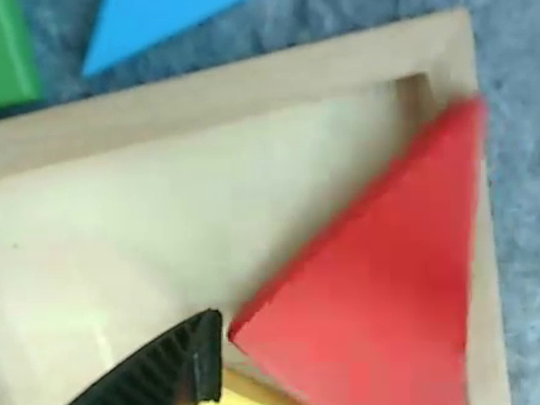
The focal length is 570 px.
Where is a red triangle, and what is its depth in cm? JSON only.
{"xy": [358, 328], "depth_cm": 12.0}
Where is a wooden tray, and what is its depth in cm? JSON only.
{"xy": [28, 246], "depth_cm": 11.4}
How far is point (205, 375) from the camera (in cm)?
10.8
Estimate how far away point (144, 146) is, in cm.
10.9
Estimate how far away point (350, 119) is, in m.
0.114
